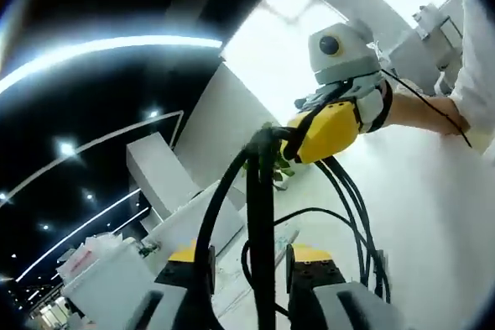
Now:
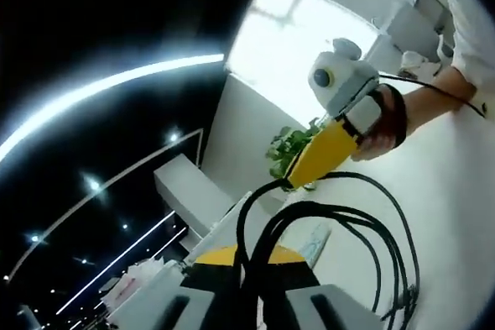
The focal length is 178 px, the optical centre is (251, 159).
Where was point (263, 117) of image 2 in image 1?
[246, 111]
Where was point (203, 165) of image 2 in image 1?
[176, 148]
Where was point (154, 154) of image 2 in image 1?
[131, 127]
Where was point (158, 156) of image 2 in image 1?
[135, 130]
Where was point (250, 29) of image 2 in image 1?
[254, 23]
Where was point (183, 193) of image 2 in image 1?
[152, 172]
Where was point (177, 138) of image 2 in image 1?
[156, 115]
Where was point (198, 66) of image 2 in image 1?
[194, 48]
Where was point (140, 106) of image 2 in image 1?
[128, 75]
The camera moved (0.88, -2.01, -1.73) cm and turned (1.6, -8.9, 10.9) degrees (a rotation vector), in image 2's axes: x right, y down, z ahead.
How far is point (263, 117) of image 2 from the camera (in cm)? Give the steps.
In image 1: (246, 111)
Lens distortion: small
Without the rotation = (246, 111) rotated by (-1.6, 8.9, -10.9) degrees = (265, 115)
Disparity in x = 265 - 263 = 2 px, too small to triangulate
Depth ~ 293.7 cm
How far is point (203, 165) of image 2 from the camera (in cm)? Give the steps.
In image 1: (176, 148)
Lens distortion: small
Without the rotation = (176, 148) rotated by (-1.6, 8.9, -10.9) degrees = (206, 164)
Disparity in x = 206 - 203 = 3 px, too small to triangulate
Depth ~ 476.2 cm
